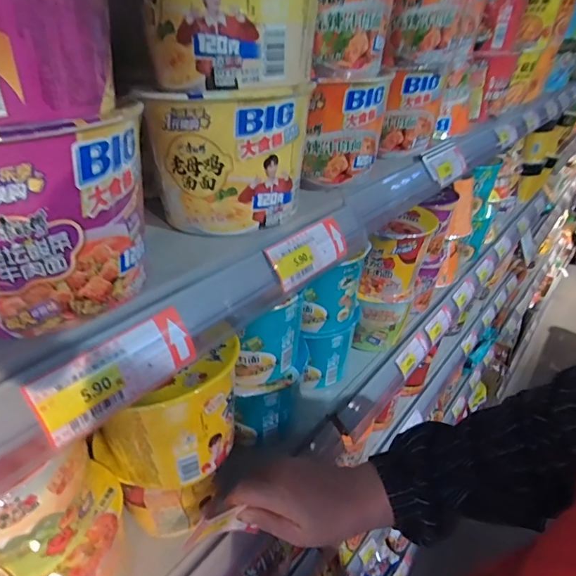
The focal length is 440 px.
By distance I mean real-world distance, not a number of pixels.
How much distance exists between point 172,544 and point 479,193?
2.547 ft

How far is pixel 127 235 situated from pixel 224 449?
0.730 feet

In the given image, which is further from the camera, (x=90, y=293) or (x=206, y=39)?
(x=206, y=39)

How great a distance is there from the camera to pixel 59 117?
7.54 inches

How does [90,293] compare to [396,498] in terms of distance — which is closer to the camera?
[90,293]

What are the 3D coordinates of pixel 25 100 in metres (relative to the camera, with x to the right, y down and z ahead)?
(-0.109, -0.077, 0.180)

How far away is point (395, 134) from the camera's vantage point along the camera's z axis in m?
0.55

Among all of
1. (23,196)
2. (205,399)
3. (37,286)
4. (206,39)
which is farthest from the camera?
(205,399)

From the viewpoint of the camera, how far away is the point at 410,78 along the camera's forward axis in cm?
50.8

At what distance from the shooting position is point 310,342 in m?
0.58

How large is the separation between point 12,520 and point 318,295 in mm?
362

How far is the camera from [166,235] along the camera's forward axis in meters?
0.36

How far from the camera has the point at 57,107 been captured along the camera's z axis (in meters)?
0.19

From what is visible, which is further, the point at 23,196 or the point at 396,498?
the point at 396,498

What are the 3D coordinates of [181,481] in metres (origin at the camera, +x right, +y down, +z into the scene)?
(-0.087, 0.159, 0.365)

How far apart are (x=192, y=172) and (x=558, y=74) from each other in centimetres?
108.3

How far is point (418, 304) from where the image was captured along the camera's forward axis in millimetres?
772

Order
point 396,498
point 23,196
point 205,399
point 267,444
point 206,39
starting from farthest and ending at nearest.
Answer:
point 267,444 → point 396,498 → point 205,399 → point 206,39 → point 23,196

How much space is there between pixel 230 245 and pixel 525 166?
1115 mm

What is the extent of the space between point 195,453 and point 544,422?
30.0 centimetres

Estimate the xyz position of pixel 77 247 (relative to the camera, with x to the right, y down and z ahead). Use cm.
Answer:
(-10.7, -2.0, 22.4)

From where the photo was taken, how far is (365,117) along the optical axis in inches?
16.76

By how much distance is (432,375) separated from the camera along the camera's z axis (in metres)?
1.06
